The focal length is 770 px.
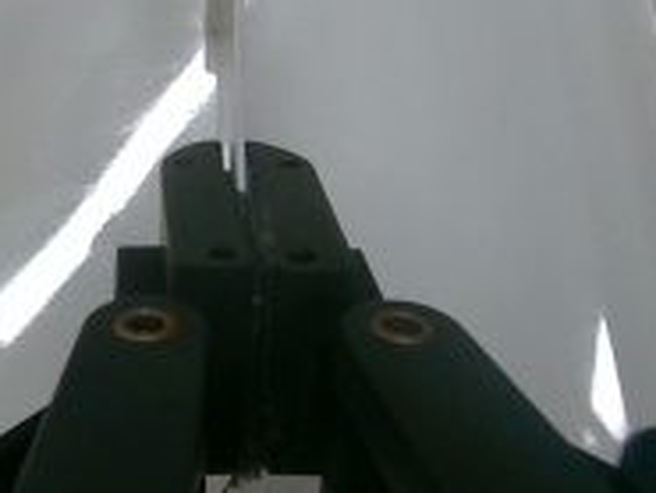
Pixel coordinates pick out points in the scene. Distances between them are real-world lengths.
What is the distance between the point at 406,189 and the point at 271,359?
9.6 cm

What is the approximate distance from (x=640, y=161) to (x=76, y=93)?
128 millimetres

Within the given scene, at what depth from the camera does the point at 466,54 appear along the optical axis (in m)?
0.188

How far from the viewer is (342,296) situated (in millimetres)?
87

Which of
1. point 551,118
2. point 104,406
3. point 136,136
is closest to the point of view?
point 104,406

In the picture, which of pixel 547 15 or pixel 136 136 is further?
pixel 547 15

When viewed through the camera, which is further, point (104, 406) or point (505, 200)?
point (505, 200)

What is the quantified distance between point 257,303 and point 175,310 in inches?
0.43

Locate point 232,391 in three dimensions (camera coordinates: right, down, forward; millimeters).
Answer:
(-11, 16, 86)

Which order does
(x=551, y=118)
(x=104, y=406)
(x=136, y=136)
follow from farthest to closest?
(x=551, y=118) → (x=136, y=136) → (x=104, y=406)

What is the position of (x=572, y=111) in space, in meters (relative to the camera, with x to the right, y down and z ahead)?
(0.055, -0.031, 0.189)

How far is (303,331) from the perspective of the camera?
86 millimetres

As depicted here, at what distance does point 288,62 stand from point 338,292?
0.104 m

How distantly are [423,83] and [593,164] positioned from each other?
0.042 m

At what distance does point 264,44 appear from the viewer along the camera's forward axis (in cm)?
17.8

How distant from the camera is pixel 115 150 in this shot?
16.3 cm

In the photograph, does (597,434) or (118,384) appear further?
(597,434)

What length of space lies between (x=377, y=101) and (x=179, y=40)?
0.156 feet

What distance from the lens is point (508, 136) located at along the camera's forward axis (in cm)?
18.4

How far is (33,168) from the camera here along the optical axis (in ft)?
0.521

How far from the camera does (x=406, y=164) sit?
0.582 ft

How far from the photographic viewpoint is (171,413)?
0.064 m

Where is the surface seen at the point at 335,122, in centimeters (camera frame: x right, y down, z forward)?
(0.1, -2.8, 17.7)
